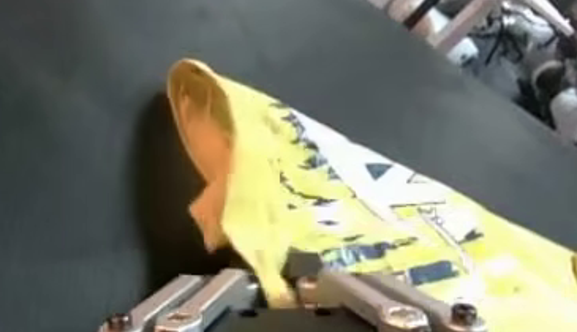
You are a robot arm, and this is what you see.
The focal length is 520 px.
Q: Looking at this photo, is the point at (356, 160) farther from the camera than the point at (52, 302)? True or false?
A: true
Q: At what distance from the camera does the shirt near (413, 225) appear?
A: 306 mm
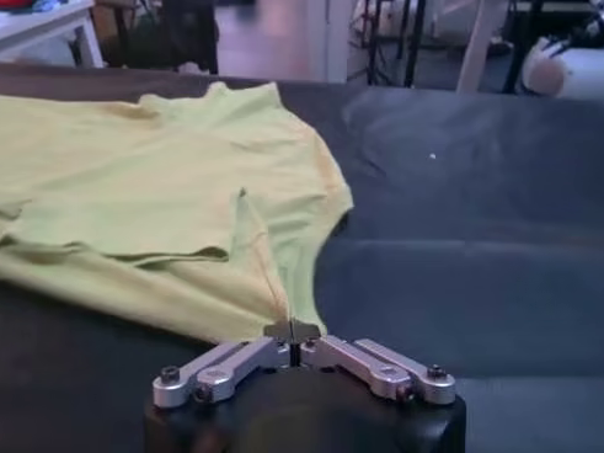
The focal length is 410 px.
Q: Looking at this photo, is the point at (431, 200) farther from the camera than the point at (469, 107)? True or false?
A: false
Q: At what distance from the camera does the point at (218, 140) appear?
A: 418 mm
